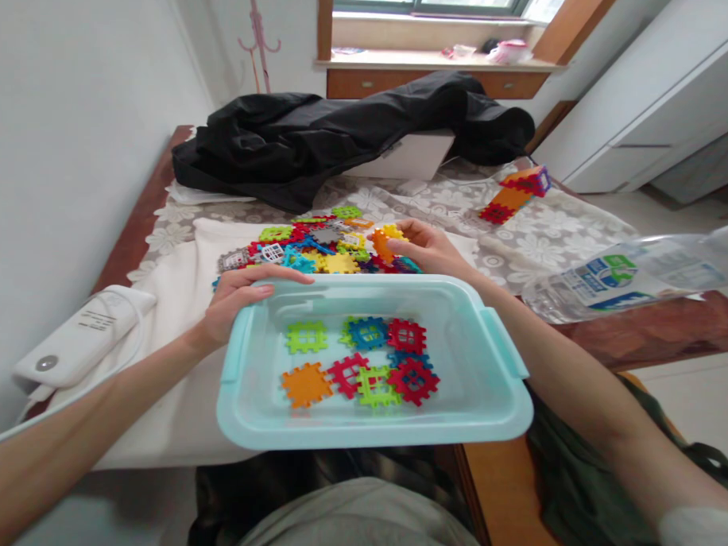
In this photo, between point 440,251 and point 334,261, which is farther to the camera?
point 334,261

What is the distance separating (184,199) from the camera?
0.467m

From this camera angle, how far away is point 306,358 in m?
0.318

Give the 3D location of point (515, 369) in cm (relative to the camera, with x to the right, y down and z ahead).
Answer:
(12.4, 10.5, 23.2)

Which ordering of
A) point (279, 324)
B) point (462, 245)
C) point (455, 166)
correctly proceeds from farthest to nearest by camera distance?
point (455, 166) > point (462, 245) > point (279, 324)

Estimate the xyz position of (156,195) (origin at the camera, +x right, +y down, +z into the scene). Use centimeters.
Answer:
(-43.5, -21.7, 47.1)

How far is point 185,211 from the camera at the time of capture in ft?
1.480

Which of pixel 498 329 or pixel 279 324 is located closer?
pixel 498 329

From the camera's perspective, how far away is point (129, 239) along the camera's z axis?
39.6cm

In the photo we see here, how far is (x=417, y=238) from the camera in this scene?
1.161ft

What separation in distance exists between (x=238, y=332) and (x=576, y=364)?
0.344 metres

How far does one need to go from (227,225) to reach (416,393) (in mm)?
424

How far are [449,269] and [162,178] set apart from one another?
65.6 cm

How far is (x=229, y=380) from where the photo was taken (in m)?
0.189

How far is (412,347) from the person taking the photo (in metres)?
0.344

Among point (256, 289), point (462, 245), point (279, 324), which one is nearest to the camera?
point (256, 289)

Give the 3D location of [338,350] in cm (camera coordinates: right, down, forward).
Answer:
(-3.4, 13.2, 33.0)

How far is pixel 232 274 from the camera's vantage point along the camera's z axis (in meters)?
0.242

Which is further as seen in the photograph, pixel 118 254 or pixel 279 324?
pixel 118 254

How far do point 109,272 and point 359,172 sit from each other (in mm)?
569

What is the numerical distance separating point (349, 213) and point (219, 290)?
342 millimetres

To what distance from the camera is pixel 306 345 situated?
0.327 m

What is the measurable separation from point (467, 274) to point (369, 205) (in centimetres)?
30.6
